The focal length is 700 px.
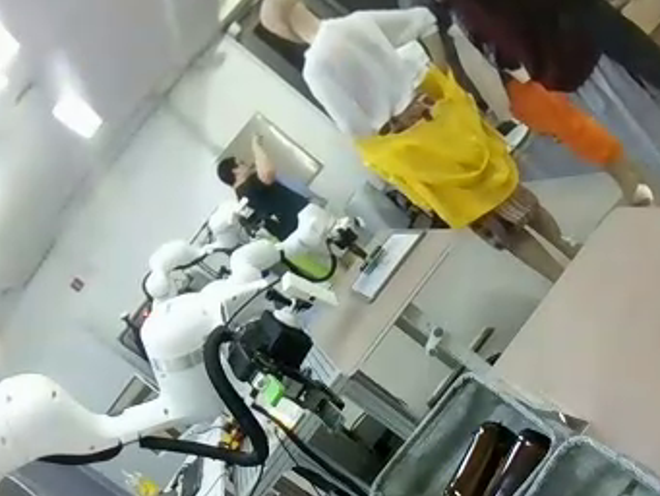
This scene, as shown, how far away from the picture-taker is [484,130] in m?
2.29

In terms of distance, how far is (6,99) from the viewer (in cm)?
297.9

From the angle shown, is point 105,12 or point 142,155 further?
point 142,155

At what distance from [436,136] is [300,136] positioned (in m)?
3.00

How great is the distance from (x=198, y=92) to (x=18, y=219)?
174.2 centimetres

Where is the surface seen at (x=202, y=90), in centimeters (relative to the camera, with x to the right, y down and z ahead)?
(-96.0, -118.3, 512.7)

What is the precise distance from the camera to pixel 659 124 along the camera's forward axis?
5.937 feet

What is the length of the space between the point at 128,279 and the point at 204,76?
159.0 cm

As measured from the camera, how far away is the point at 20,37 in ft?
9.06

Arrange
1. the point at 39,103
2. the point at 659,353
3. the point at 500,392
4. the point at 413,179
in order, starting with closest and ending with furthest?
1. the point at 659,353
2. the point at 500,392
3. the point at 413,179
4. the point at 39,103

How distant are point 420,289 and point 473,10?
0.88 m

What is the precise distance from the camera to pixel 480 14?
1.81m

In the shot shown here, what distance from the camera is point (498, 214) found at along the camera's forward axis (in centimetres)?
232.5

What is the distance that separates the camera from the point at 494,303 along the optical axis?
234.2 cm

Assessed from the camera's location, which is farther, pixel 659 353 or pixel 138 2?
pixel 138 2

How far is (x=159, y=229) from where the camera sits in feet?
16.38

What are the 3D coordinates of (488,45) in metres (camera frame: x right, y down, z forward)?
(0.442, -0.589, 1.934)

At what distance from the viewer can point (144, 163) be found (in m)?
5.03

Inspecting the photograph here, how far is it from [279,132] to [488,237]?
3041 mm

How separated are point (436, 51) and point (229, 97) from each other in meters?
2.95

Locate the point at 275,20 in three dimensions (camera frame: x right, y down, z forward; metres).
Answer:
(-0.191, -0.763, 2.279)

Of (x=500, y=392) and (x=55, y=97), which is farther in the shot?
(x=55, y=97)

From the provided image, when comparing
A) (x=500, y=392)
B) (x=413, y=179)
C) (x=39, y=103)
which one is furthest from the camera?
(x=39, y=103)
